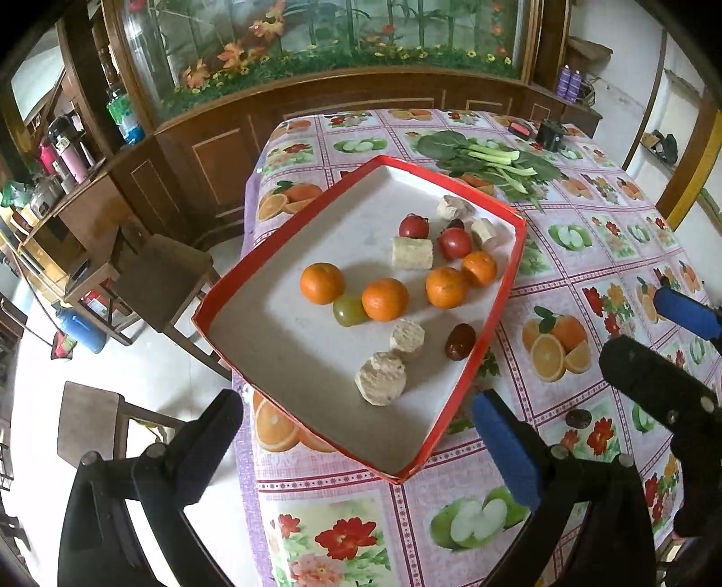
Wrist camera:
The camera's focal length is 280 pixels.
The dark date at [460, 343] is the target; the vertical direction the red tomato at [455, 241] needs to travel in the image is down.
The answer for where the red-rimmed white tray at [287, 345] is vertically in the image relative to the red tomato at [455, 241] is down.
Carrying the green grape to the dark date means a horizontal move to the right in the frame.
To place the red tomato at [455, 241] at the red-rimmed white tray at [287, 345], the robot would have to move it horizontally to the left in the image.
